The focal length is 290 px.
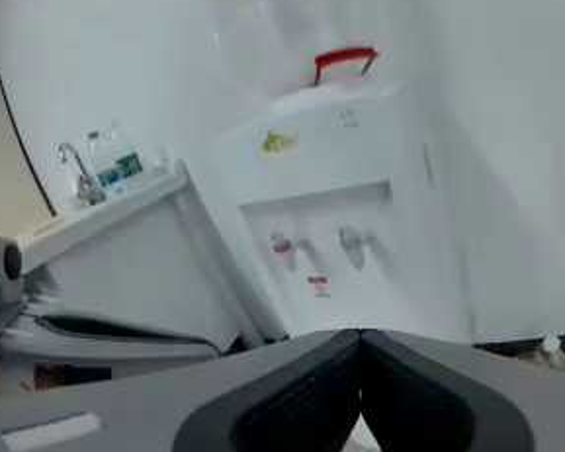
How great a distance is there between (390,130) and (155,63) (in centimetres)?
75.6

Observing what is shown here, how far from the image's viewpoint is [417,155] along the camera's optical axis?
330 millimetres

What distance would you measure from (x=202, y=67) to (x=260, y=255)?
19.79 inches

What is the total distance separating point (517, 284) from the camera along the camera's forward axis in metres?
0.54

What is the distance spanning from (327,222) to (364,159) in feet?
0.42

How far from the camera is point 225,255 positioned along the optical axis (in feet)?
3.19

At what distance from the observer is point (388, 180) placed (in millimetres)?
316

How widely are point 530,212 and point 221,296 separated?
3.054 feet

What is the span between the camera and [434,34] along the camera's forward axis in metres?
0.40

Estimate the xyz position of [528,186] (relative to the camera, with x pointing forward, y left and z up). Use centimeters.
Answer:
(43.9, -47.0, 6.3)

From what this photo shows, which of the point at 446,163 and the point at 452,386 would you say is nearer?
the point at 452,386

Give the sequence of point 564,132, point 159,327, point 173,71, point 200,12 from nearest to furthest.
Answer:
point 564,132
point 200,12
point 173,71
point 159,327

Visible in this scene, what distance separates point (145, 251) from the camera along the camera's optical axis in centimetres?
82.5

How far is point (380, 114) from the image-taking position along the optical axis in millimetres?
280

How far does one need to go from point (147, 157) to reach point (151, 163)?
24 mm

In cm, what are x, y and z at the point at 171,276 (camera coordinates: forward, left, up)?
(88.5, 32.5, -15.0)

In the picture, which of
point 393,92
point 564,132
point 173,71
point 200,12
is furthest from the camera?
point 173,71

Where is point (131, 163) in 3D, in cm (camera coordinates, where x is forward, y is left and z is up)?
(83.8, 43.8, 16.6)

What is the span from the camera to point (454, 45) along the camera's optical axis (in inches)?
15.43

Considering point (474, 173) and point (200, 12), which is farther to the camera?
point (200, 12)

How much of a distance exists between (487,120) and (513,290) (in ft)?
1.35

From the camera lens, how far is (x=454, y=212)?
540mm

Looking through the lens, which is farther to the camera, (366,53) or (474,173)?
(474,173)
